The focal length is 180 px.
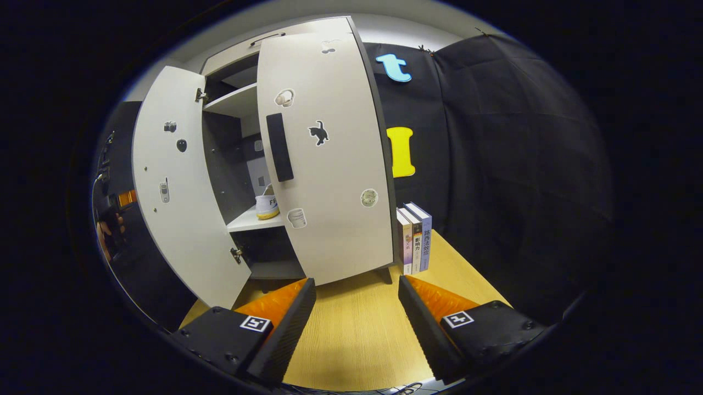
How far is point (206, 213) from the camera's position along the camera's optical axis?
35.0 cm

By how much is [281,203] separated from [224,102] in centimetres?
42.9

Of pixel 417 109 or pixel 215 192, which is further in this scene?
pixel 417 109

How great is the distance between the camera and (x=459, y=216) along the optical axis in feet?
3.186

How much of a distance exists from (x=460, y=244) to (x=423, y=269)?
61.3cm

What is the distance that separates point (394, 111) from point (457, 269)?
886 mm

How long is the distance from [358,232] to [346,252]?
0.238ft

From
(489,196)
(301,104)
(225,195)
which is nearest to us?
(301,104)

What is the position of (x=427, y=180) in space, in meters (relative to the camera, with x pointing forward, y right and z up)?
(0.948, 0.440, 0.141)

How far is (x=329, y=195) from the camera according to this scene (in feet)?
1.300

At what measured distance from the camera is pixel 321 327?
381 millimetres

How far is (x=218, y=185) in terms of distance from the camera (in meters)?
0.436

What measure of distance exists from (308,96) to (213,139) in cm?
37.0

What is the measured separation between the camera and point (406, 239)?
1.762 ft

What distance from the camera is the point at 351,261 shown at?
0.468 m

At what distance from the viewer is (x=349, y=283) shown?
571 mm

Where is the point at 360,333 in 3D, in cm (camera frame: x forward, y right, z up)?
(34.9, 2.4, -41.0)

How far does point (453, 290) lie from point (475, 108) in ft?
3.162

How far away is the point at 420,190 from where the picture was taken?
3.115 ft

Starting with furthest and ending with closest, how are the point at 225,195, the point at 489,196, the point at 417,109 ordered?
the point at 417,109 > the point at 489,196 > the point at 225,195

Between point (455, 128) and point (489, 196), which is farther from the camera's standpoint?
point (455, 128)

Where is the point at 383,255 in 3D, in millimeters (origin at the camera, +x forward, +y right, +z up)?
(478, 90, -176)

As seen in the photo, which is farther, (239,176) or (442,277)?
(239,176)
